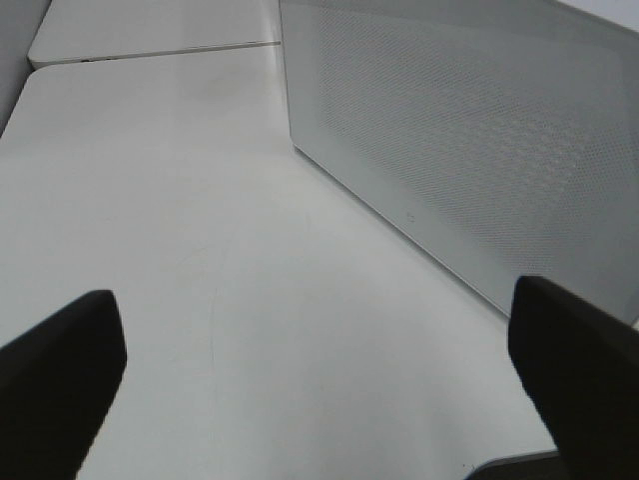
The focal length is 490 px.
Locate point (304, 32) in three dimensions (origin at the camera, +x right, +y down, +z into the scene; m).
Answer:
(-0.012, -0.158, 0.421)

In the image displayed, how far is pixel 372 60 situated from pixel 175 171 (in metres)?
0.270

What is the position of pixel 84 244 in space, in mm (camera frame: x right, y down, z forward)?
(-225, 25, 478)

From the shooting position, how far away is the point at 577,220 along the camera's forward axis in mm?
296

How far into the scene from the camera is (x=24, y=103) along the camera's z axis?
63.3 centimetres

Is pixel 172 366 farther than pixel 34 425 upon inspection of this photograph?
Yes

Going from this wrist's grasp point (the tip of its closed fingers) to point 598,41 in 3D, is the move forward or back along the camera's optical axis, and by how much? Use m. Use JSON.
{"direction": "forward", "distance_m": 0.112}

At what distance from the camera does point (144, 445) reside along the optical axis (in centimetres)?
35.5

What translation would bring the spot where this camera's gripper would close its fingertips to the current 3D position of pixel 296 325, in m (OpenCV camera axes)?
(-0.018, 0.058, 0.292)

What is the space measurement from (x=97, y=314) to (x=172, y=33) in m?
0.711

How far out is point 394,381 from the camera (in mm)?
379

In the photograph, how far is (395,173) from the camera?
16.56 inches

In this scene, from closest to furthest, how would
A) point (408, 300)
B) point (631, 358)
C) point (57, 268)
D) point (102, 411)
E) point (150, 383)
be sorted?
point (631, 358) < point (102, 411) < point (150, 383) < point (408, 300) < point (57, 268)

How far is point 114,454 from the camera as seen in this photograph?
13.84 inches

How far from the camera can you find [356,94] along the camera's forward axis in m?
0.406

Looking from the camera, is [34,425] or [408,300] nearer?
[34,425]

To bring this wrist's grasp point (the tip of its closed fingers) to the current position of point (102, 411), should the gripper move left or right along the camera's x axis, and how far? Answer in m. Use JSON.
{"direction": "left", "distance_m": 0.048}

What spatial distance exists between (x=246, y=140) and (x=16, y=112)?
30.1cm

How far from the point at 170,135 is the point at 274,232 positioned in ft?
0.656

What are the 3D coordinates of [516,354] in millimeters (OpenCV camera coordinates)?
(48, 33, 121)

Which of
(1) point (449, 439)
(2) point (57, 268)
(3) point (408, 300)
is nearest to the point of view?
(1) point (449, 439)

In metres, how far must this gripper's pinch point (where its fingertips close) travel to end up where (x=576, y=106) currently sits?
0.213

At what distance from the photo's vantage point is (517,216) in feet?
1.094

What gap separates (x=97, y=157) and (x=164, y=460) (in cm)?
34.9

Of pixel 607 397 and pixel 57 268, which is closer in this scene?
pixel 607 397

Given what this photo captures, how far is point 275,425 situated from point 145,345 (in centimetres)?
12.8

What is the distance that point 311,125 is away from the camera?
492 millimetres
